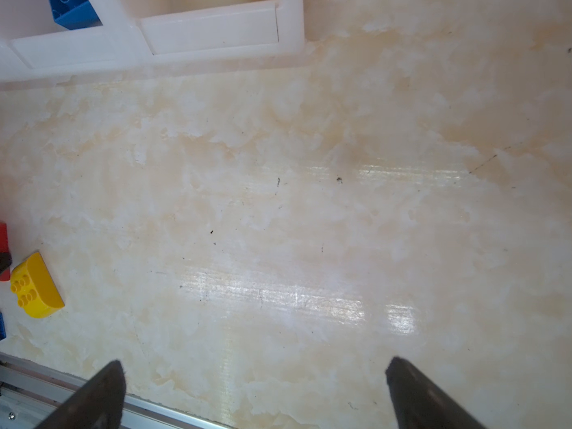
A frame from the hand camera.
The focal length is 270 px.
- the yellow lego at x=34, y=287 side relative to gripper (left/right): Left.
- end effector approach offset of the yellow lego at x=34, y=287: 16.7 cm.
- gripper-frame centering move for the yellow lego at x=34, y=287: Left: 23.1 cm, down: 10.1 cm.
